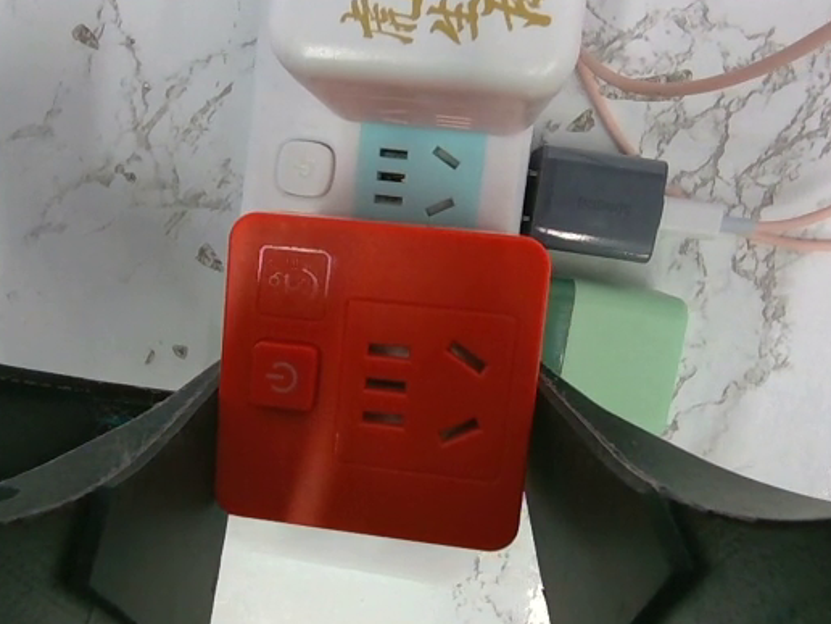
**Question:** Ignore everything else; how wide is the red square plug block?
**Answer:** Roughly 57 millimeters

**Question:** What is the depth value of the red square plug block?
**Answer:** Roughly 113 millimeters

